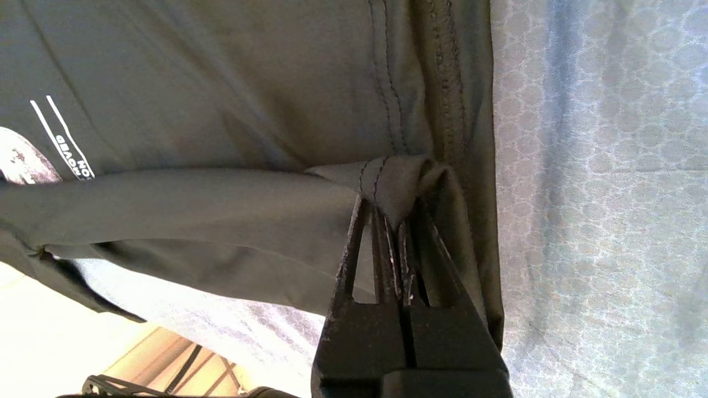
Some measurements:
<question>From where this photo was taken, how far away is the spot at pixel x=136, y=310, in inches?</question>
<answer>15.9 in.</answer>
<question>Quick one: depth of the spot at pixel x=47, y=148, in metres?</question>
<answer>0.296 m.</answer>
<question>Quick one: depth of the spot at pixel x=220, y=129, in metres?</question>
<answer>0.181 m.</answer>
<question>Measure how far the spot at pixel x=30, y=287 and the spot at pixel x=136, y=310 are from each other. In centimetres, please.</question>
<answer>111.5 cm.</answer>
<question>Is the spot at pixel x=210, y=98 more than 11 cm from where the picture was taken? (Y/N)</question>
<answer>Y.</answer>
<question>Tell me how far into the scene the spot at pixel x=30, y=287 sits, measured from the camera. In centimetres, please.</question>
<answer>114.7 cm.</answer>
